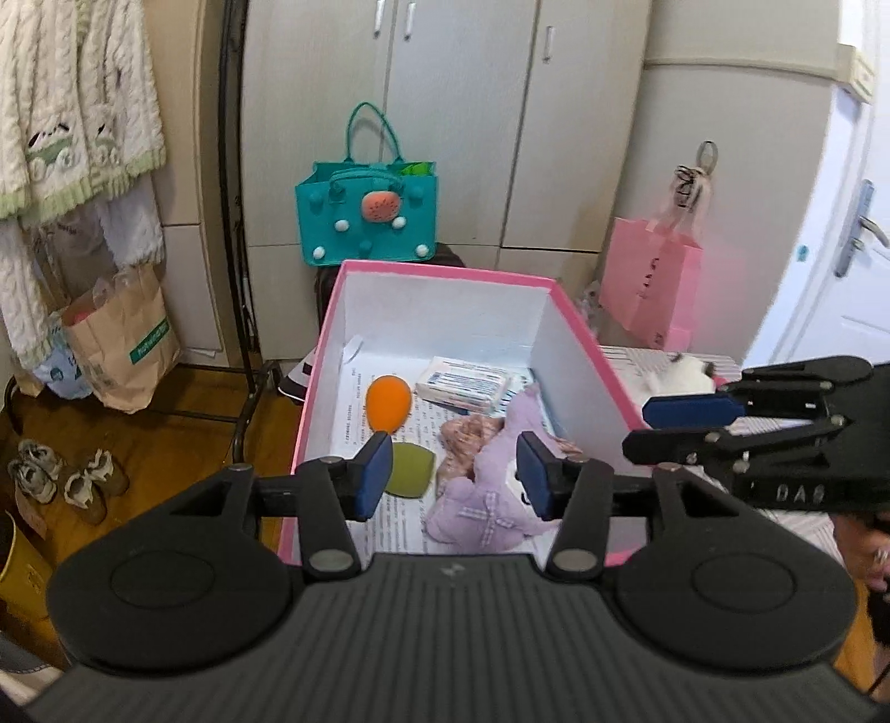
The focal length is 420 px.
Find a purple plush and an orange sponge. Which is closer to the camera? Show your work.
Purple plush: pixel (477, 515), depth ≈ 24.4 cm
Orange sponge: pixel (387, 400), depth ≈ 33.8 cm
Comparison: 24.4 < 33.8
Closer: purple plush
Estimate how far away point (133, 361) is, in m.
0.861
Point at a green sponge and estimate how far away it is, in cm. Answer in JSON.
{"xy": [412, 462], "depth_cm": 31.1}
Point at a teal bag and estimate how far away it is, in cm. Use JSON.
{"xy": [354, 209], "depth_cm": 81.9}
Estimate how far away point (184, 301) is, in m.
1.140
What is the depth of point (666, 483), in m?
0.086
